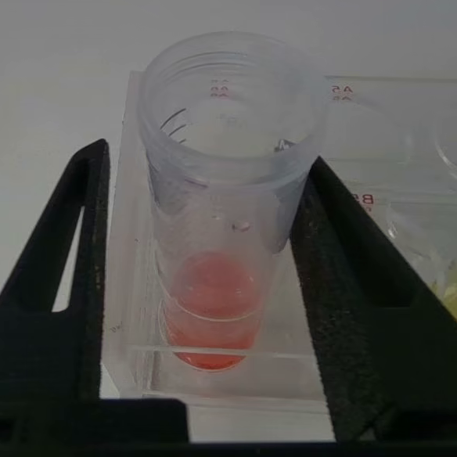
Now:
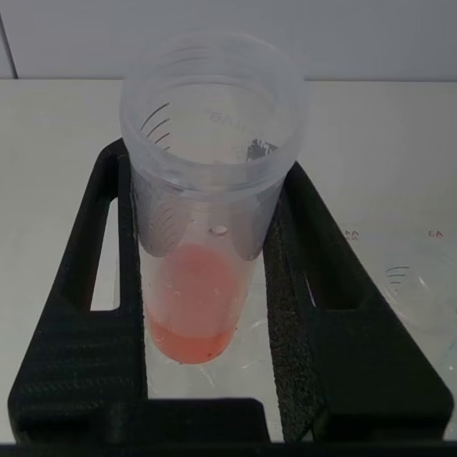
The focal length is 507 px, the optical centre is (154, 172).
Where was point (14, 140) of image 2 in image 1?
out of view
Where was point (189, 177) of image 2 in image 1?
moved
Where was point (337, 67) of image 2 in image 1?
out of view
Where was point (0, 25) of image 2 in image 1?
out of view
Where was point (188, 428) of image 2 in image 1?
on the gripper
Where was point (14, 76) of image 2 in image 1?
out of view
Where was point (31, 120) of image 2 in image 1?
out of view
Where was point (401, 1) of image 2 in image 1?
out of view
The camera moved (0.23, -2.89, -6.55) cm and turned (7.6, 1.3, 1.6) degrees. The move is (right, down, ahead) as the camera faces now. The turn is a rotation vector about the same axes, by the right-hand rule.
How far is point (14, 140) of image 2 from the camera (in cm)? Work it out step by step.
Match in image 1: out of view, so can't triangulate
Depth by eye ≈ 35.5 cm
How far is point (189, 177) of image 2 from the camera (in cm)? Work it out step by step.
Match in image 1: it moved, so can't triangulate
Depth by eye ≈ 9.2 cm
